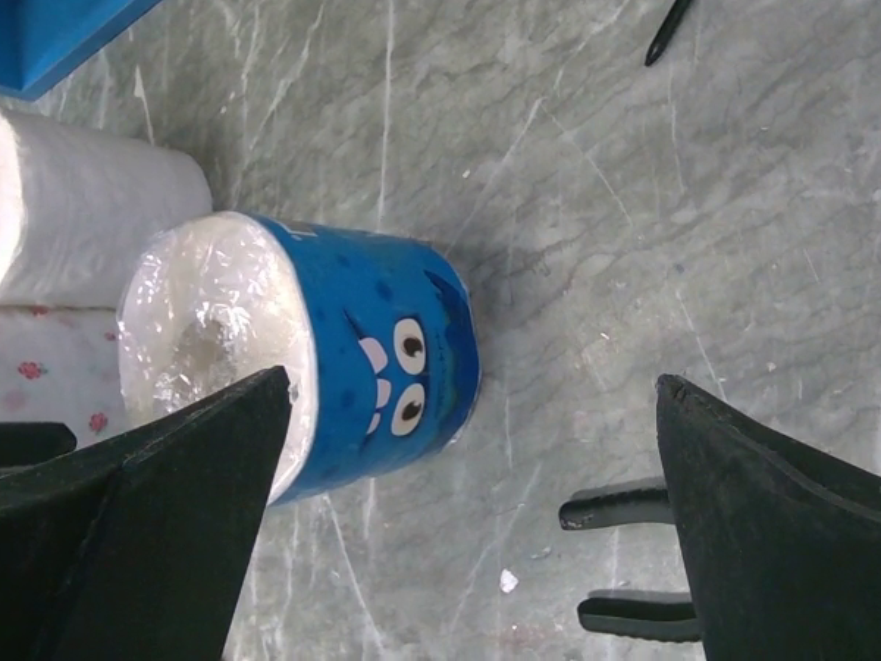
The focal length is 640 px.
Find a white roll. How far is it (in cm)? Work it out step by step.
Position in the image: (62, 194)
Edges: (70, 306), (75, 127)
Size in the image = √((75 − 70)² + (306 − 127)²) = 179 px
Physical size ≈ 9.3 cm
Distance from the camera = focal length × physical size / size in the image = 640 × 9.3 / 179 = 33.3 cm
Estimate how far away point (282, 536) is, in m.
0.349
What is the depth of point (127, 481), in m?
0.086
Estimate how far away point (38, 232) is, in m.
0.299
